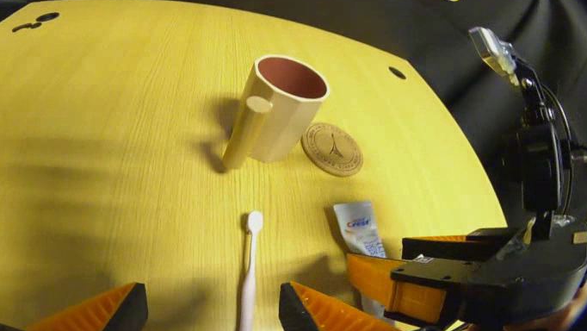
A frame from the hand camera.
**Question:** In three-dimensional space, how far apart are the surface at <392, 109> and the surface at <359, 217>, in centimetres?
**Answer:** 32.0 centimetres.

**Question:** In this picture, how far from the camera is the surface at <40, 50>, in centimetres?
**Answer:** 25.5 centimetres.

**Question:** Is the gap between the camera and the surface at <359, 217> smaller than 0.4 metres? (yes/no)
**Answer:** Yes.

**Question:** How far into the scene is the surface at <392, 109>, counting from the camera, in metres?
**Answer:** 0.509 metres.

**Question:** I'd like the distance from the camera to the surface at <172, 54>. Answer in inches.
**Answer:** 14.2 inches.

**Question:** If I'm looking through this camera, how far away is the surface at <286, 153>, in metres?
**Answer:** 0.298 metres.

